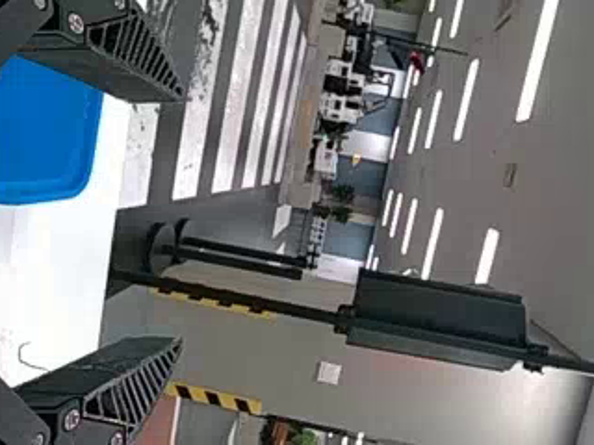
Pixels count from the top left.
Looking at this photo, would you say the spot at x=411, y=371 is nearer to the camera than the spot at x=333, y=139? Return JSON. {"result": true}
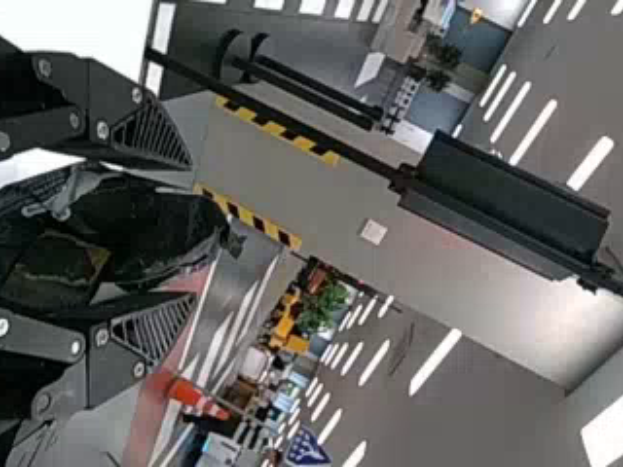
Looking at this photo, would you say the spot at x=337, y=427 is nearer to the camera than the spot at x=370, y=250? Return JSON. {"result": false}
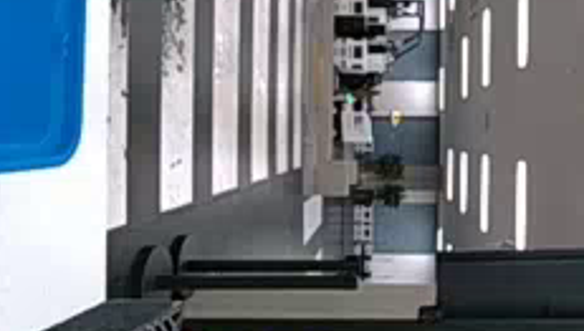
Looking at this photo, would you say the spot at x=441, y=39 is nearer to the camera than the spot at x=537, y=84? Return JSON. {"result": false}
